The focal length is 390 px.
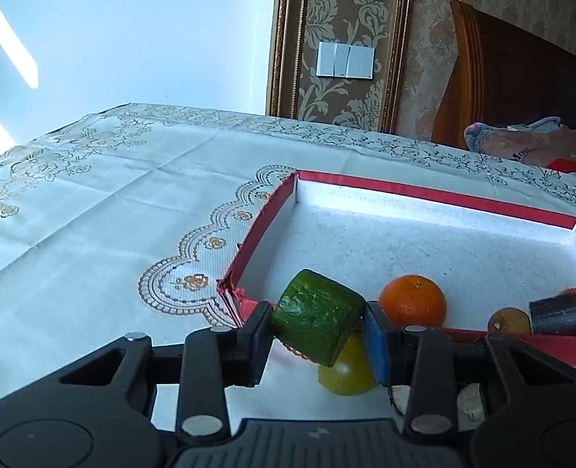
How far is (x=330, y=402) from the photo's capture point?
0.635ft

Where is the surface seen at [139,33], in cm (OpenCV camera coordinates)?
(-34.8, -45.1, 76.2)

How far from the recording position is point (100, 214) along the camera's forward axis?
344mm

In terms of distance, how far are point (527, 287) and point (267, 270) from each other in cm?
21.6

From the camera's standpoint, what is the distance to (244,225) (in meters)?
0.348

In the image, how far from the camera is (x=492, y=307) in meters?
0.264

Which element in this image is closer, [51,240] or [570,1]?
[51,240]

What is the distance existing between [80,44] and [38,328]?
2.521ft

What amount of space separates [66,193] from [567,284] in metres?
0.511

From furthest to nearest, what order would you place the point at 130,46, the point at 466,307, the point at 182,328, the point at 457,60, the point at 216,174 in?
the point at 457,60 > the point at 130,46 > the point at 216,174 > the point at 466,307 > the point at 182,328

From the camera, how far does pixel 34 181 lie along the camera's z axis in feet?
1.304

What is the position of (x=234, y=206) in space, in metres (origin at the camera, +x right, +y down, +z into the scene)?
(-0.053, -0.026, 0.379)

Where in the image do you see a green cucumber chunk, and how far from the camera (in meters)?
(317, 320), 0.135 meters

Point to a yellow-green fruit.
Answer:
(349, 372)

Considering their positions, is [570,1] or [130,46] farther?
[570,1]

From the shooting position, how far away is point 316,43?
0.895 metres

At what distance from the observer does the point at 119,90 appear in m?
0.811

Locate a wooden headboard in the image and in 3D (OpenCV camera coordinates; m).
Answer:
(520, 79), at (0.895, -0.597, 1.230)

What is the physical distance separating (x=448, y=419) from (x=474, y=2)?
1.488 metres

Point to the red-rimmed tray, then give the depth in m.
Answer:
(489,203), 0.351 m

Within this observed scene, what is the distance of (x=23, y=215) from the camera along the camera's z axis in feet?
1.085
